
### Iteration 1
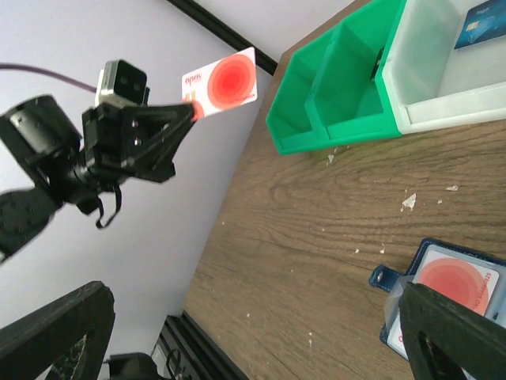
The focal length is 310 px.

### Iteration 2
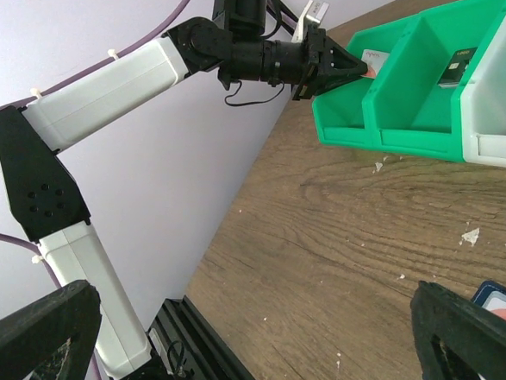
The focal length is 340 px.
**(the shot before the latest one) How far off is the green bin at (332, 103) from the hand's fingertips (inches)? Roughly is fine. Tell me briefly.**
The separation between the fingertips and the green bin at (332, 103) measures 15 in.

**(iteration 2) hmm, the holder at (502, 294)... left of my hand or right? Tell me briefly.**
To line up with the holder at (502, 294), the gripper must shift right.

